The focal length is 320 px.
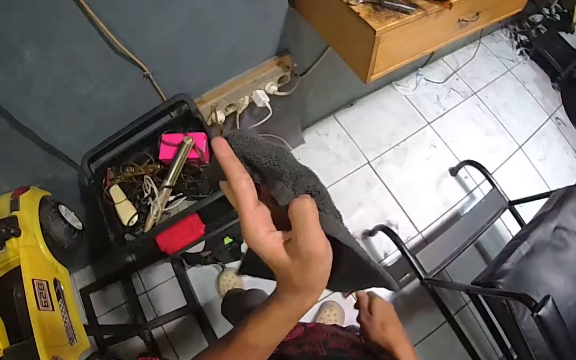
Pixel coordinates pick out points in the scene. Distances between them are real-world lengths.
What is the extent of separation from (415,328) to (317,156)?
88.7cm

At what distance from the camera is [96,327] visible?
1252mm

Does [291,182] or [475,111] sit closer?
[291,182]

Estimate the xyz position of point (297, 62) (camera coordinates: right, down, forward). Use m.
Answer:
(0.033, -0.391, 1.026)

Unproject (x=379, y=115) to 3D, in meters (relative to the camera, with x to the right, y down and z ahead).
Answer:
(0.452, -0.316, 1.533)

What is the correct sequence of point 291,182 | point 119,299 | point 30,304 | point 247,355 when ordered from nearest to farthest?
point 291,182
point 247,355
point 30,304
point 119,299

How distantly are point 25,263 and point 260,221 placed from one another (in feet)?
2.255

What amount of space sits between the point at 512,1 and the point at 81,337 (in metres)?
1.537

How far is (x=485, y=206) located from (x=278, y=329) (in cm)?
115.2

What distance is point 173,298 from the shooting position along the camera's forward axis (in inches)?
50.85

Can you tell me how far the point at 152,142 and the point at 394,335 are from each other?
0.772 m

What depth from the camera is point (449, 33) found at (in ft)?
2.387

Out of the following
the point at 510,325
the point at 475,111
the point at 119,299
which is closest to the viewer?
the point at 510,325

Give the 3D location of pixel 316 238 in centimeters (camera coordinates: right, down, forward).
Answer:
(2.1, 4.3, 23.4)

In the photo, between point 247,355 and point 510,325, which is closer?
point 247,355

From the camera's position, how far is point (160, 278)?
133.9 centimetres

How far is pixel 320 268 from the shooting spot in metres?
0.240

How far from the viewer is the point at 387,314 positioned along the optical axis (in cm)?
44.5

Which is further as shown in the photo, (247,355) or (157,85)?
(157,85)

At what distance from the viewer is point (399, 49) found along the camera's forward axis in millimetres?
684

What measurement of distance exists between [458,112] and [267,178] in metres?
1.568

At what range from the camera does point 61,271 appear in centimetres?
66.1

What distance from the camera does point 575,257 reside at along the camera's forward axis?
2.132 feet
